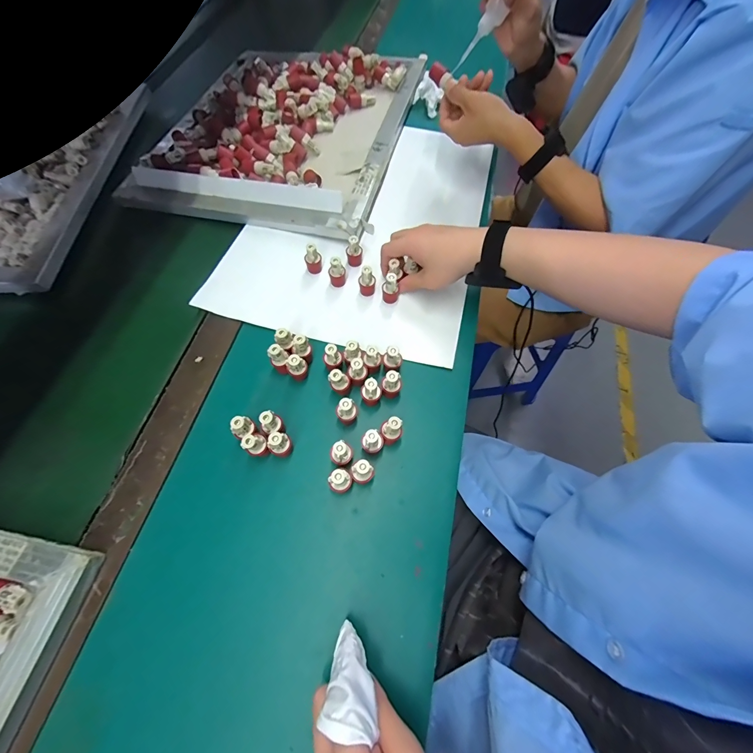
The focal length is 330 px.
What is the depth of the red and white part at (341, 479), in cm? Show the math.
Endpoints: (339, 467), (339, 494)
Actual span ≈ 2.7 cm
Span in the image = 494 - 467 = 27 px
Distance from the camera = focal length × actual span / span in the image = 330 × 2.7 / 27 = 33.0 cm
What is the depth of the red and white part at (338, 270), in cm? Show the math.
Endpoints: (337, 257), (337, 287)
Actual span ≈ 4.1 cm
Span in the image = 287 - 257 = 30 px
Distance from the camera = focal length × actual span / span in the image = 330 × 4.1 / 30 = 45.1 cm
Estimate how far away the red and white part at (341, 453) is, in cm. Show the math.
Endpoints: (342, 439), (341, 467)
Actual span ≈ 2.9 cm
Span in the image = √((342 - 341)² + (467 - 439)²) = 28 px
Distance from the camera = focal length × actual span / span in the image = 330 × 2.9 / 28 = 34.2 cm
